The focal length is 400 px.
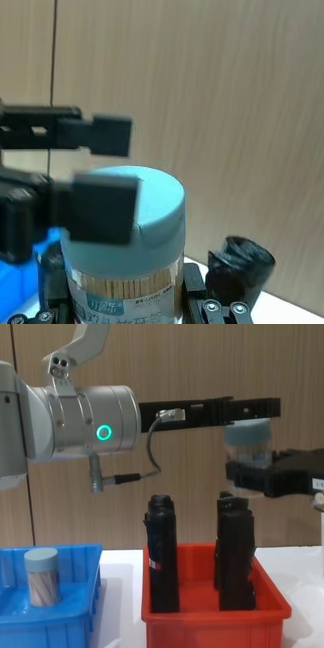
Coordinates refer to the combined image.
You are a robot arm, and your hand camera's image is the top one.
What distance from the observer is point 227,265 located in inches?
13.87

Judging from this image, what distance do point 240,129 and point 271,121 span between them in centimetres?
4.0

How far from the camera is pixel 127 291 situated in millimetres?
125

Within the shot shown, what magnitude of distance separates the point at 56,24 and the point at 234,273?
0.463 meters

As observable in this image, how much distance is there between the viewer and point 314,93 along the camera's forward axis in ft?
1.552

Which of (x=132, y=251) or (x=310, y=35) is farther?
(x=310, y=35)

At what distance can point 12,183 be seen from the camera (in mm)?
99

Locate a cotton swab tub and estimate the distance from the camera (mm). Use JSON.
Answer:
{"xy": [128, 259], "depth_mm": 119}

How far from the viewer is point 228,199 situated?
22.12 inches

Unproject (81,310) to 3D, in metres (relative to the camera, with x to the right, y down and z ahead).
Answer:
(-0.028, 0.052, 0.136)

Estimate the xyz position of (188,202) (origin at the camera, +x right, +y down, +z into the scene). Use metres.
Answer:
(0.038, 0.060, 0.592)

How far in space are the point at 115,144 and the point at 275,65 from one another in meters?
0.354

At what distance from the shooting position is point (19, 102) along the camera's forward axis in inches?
27.10

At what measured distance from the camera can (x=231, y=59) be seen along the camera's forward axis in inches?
19.87

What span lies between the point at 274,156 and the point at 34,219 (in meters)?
0.454

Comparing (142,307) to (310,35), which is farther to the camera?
(310,35)

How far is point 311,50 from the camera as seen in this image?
46.1 centimetres

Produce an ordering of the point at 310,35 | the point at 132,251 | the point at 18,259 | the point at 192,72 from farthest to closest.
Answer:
the point at 192,72, the point at 310,35, the point at 132,251, the point at 18,259
